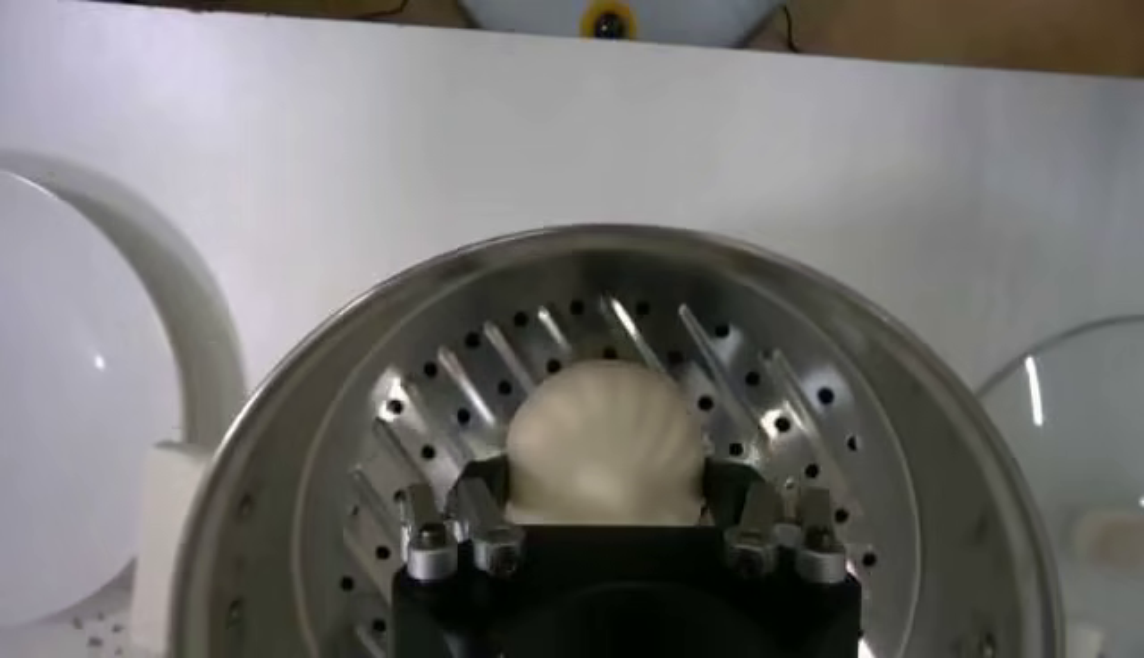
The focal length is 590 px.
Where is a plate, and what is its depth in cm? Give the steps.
Location: (90, 369)
Endpoints: (91, 224), (91, 594)
Span in pixels = 594 − 224 = 370 px
Physical span ≈ 26.2 cm
Distance from the camera = focal length × physical span ÷ span in pixels = 590 × 26.2 ÷ 370 = 41.8 cm
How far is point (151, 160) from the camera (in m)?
0.39
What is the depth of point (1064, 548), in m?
0.40
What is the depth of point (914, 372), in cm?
18.2
